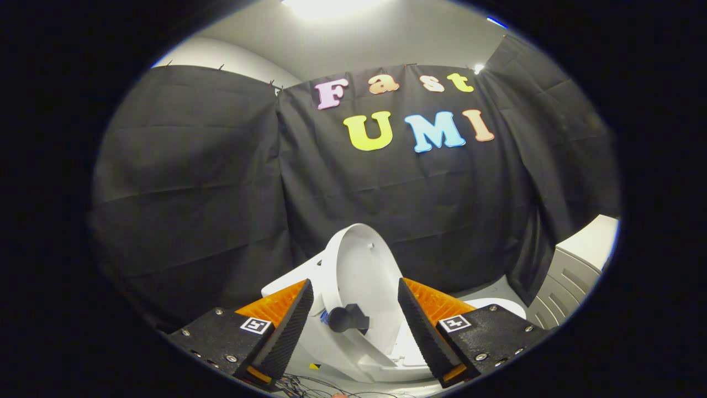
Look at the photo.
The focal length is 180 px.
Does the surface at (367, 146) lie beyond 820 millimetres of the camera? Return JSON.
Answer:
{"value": true}
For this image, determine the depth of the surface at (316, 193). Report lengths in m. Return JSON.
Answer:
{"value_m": 1.129}
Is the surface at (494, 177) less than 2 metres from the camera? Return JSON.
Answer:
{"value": true}
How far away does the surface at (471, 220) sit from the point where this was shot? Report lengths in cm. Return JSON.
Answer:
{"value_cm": 100.9}
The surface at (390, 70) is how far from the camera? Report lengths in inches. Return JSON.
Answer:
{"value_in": 41.7}
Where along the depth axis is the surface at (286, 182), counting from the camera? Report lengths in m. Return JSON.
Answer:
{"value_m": 1.119}
